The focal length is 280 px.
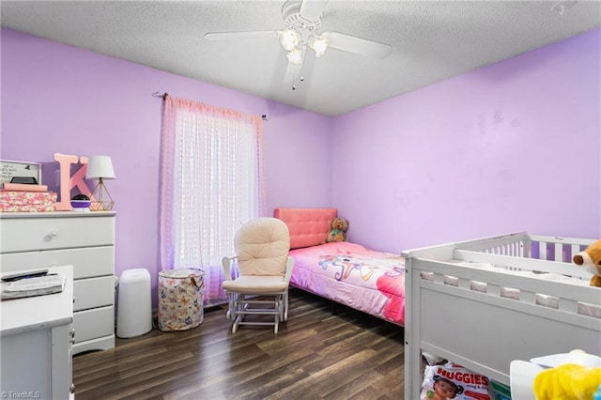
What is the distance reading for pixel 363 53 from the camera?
1.92 m

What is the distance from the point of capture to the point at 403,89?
10.8 feet

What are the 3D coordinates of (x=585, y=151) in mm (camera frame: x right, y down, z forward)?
(2222, -377, 2166)

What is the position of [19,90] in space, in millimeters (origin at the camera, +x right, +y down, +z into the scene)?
(-2274, -884, 2246)

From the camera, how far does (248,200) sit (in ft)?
11.2

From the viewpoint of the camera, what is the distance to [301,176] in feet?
13.2

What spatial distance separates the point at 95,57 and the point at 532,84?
12.9 feet

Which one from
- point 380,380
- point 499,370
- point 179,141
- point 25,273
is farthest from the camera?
point 179,141

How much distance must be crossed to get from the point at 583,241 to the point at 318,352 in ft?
7.11

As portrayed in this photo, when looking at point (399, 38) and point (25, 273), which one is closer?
point (25, 273)

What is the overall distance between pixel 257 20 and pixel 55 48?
1.82m

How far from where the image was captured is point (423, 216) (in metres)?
3.25

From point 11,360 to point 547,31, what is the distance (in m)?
3.56

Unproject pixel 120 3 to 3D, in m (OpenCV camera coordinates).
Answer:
(-1.23, -1.35, 1.90)

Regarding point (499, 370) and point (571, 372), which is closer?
point (571, 372)

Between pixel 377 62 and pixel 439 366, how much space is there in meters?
2.50

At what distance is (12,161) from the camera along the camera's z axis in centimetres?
210

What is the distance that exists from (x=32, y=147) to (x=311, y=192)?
9.93 ft

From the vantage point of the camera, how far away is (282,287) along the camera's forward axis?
2.54 meters

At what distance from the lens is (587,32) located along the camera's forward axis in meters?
2.15

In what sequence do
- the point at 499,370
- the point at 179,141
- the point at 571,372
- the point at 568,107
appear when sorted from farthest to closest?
1. the point at 179,141
2. the point at 568,107
3. the point at 499,370
4. the point at 571,372

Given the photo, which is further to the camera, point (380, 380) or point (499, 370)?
point (380, 380)

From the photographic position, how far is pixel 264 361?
2.06 m
